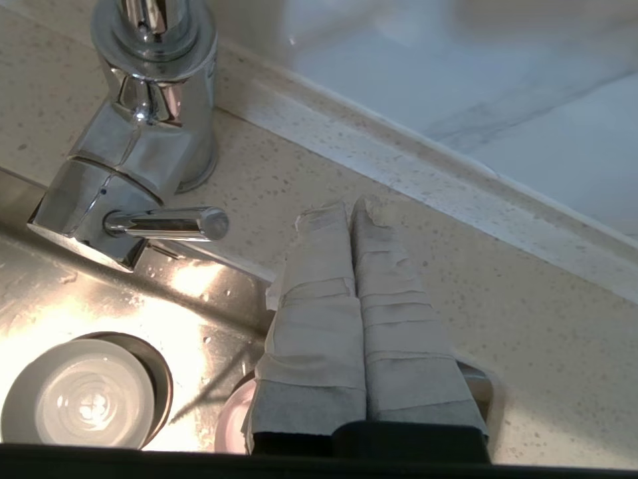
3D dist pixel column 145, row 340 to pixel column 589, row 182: 40.7 cm
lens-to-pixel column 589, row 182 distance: 24.9 cm
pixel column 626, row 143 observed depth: 21.7 cm
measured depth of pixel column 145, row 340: 43.4 cm
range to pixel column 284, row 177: 27.3 cm
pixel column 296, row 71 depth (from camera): 23.9 cm
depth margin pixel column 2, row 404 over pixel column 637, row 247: 11.0 cm
